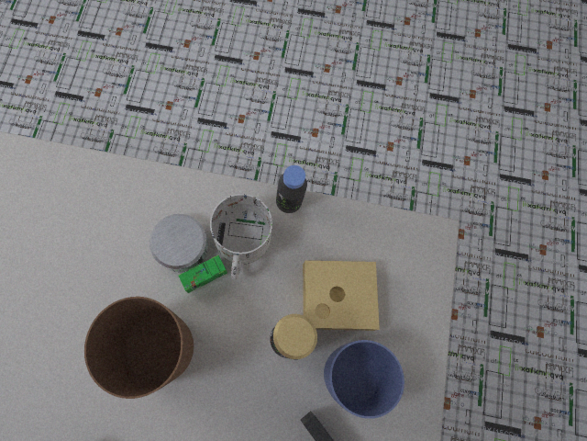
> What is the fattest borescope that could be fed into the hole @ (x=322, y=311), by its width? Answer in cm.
2.2 centimetres
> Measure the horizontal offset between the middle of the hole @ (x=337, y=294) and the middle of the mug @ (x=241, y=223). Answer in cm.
16.6 centimetres
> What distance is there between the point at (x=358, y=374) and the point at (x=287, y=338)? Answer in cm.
17.7 centimetres
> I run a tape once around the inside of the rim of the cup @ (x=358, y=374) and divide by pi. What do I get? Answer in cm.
8.8 centimetres
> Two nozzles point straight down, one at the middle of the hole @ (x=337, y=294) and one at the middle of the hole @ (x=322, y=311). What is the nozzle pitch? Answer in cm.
3.3 centimetres
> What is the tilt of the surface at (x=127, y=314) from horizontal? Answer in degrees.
87°
